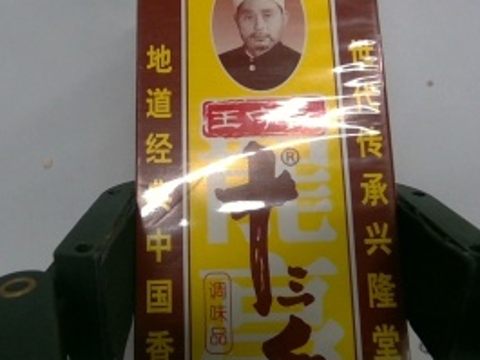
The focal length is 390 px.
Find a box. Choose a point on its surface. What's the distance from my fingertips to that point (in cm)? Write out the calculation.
Where the fingertips would meet: pixel (257, 208), depth ≈ 11.2 cm
Box: pixel (270, 319), depth ≈ 7.4 cm
Forward = object depth − fingertip depth = 7.4 − 11.2 = -3.8 cm
Right of the fingertips ≈ -0.1 cm
Down from the fingertips ≈ 1.9 cm
Total distance = √(forward² + right² + down²) = √((-3.8)² + (-0.1)² + 1.9²) = 4.2 cm
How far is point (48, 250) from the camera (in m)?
0.111
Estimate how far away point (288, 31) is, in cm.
8.3
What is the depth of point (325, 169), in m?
0.078
